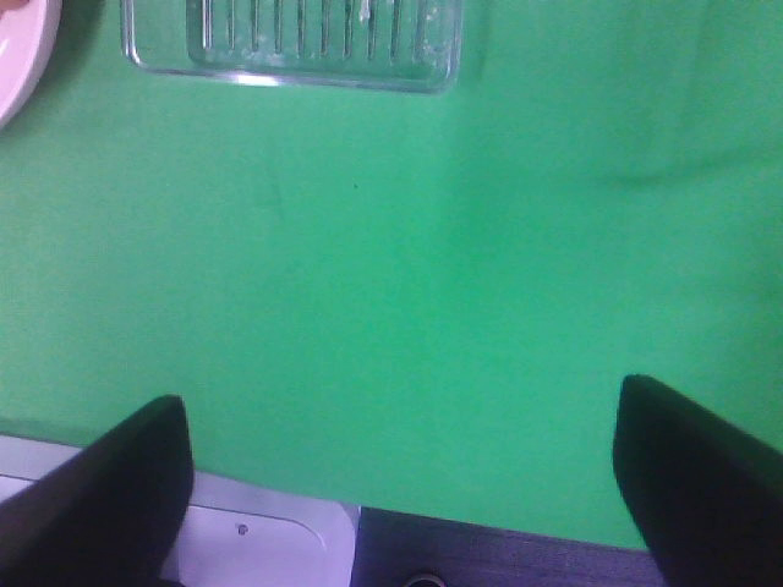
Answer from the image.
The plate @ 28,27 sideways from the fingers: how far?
16.2 cm to the left to line up with the plate @ 28,27.
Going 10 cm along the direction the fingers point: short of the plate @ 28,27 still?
yep
